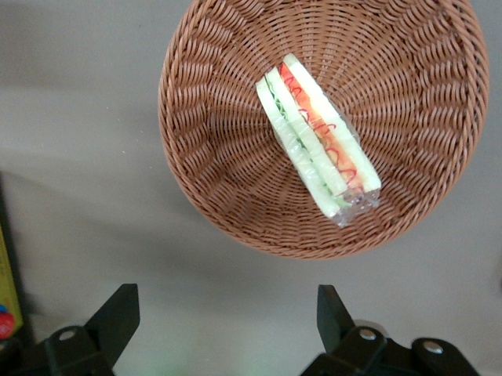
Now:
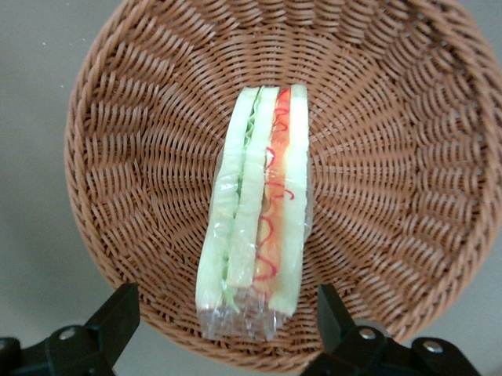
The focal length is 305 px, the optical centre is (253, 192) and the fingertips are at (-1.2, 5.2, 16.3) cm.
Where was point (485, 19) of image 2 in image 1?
out of view
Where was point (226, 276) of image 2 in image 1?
[331, 192]
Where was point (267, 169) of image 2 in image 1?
[309, 122]
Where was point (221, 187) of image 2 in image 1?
[292, 151]
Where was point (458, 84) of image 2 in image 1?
out of view
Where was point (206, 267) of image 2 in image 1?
[318, 195]
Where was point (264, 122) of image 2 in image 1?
[285, 95]
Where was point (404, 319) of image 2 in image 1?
[449, 166]
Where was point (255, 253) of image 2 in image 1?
[337, 170]
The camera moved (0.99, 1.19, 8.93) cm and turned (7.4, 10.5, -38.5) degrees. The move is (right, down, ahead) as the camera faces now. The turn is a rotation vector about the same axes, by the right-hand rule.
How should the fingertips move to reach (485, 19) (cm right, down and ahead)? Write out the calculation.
Same point in image 1: out of view, so can't triangulate
Depth by eye: about 21.3 cm
Right of the camera = (x - centre x) * depth / focal length = (485 - 253) * 21.3 / 305 = 16.2 cm
Down from the camera = (y - centre y) * depth / focal length = (19 - 192) * 21.3 / 305 = -12.1 cm
Offset = (right, down, depth) - fingertips = (16.2, -12.1, 21.3) - (-1.2, 5.2, 16.3) = (17.4, -17.3, 5.0) cm
Between the fingers? no
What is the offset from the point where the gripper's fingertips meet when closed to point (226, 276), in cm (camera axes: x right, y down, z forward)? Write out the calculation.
Same point in image 1: (331, 192)
Lens distortion: small
Without the rotation = (331, 192) rotated by (-7.4, -10.5, 38.5) degrees = (249, 259)
Parallax in x = 249 - 226 = 23 px
Pixels from centre = 249 - 253 = -4 px
Depth = (focal length * move right - pixels from centre * move ahead) / parallax = (305 * 0.99 - (-4) * 8.93) / 23 = (301.95 - (-35.72)) / 23 = 337.67 / 23 = 14.7 cm
Right of the camera = (x - centre x) * depth / focal length = (226 - 253) * 14.7 / 305 = -1.3 cm
Down from the camera = (y - centre y) * depth / focal length = (276 - 192) * 14.7 / 305 = 4.0 cm
Offset = (right, down, depth) - fingertips = (-1.3, 4.0, 14.7) - (-1.2, 5.2, 16.3) = (-0.1, -1.2, -1.6) cm
Between the fingers? maybe
